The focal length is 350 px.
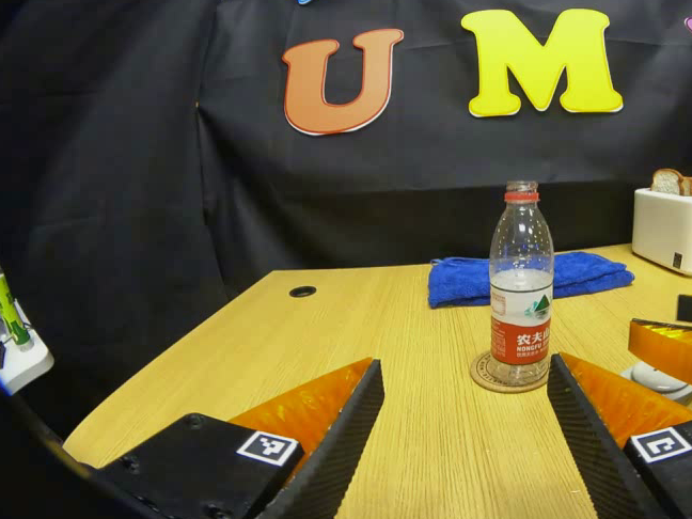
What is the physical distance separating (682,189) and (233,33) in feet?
3.714

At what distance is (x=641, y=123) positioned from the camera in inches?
17.53

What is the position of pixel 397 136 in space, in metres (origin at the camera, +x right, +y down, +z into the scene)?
(0.093, -0.280, 0.642)

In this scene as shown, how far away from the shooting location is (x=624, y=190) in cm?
51.7

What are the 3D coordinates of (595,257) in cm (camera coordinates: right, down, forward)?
(42.3, 0.6, 47.4)

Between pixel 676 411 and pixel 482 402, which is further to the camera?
pixel 482 402

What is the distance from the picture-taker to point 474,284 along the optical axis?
51.3 cm

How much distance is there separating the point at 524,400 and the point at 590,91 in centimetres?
66.2

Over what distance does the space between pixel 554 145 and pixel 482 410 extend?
572 millimetres

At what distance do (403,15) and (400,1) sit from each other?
5.2 cm

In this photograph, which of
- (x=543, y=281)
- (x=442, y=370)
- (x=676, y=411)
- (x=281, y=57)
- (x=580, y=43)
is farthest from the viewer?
(x=281, y=57)

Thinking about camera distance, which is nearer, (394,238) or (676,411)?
(676,411)

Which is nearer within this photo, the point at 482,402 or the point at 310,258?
the point at 482,402

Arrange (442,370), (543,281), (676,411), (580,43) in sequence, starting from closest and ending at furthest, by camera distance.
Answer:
(676,411)
(543,281)
(442,370)
(580,43)

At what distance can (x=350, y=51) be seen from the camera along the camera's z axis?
2.098ft

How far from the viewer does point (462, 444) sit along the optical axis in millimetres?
235

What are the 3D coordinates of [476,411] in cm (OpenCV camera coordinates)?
(10.6, 16.3, 27.1)

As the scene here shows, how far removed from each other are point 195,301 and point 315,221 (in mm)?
388

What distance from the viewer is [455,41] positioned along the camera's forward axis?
21.47 inches

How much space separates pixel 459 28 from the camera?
0.532 meters

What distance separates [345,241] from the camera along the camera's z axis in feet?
2.511

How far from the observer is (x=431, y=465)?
0.222 meters

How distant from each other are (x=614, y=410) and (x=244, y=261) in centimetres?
88.2
